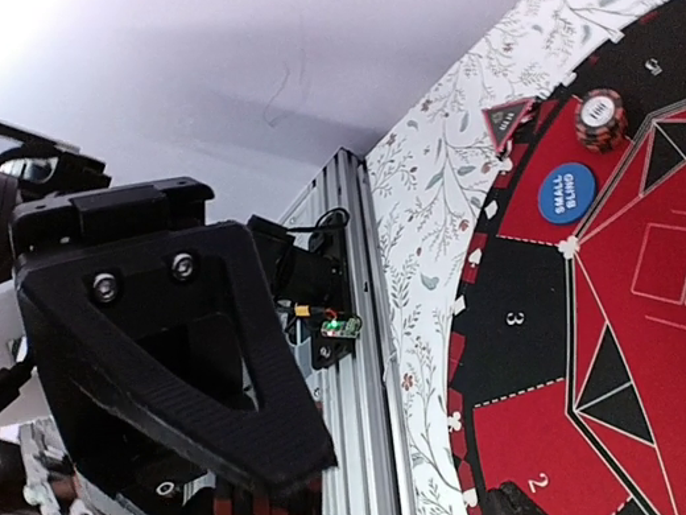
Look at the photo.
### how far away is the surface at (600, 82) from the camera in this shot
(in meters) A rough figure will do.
The surface at (600, 82) sits about 0.30m away.

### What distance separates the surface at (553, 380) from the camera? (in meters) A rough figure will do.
It's 0.26m away.

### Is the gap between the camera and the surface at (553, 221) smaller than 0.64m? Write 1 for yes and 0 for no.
1

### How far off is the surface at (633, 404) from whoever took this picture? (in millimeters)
I'd estimate 209mm.

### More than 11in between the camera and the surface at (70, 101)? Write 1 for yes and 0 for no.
1

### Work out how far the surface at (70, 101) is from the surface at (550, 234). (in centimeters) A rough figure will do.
64cm

